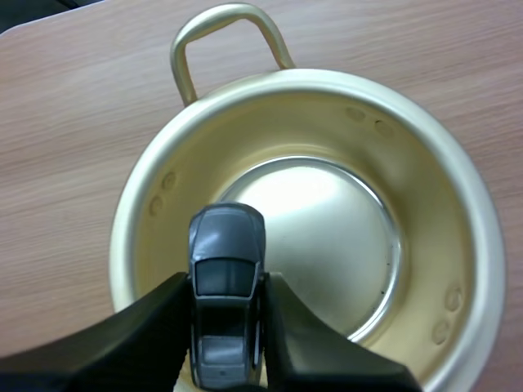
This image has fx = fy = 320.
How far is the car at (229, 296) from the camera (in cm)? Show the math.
Physical size ≈ 2.2 cm
Opposite edges: (193, 296), (259, 296)
Size in pixels = 259 - 193 = 66 px
Distance from the camera = focal length · physical size / size in pixels = 320 · 2.2 / 66 = 10.7 cm
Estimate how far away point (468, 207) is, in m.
0.125
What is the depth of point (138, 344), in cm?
7.1
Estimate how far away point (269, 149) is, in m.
0.202
